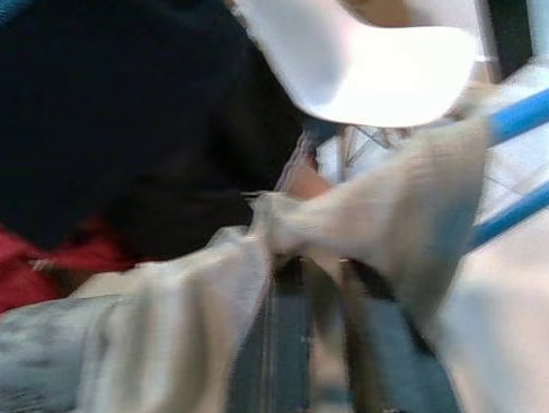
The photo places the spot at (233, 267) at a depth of 11.2 centimetres.
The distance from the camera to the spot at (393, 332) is 7.4 centimetres.
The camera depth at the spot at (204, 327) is 12.0 centimetres.
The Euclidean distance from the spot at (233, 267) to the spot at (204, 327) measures 2.1 centimetres.
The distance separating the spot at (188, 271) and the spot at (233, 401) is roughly 5.6 centimetres.
